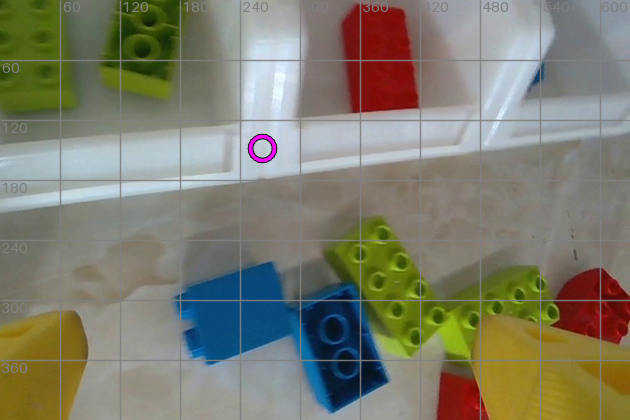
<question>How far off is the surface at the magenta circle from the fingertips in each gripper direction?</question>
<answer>Left by 0.007m, up by 0.005m and forward by 0.098m.</answer>
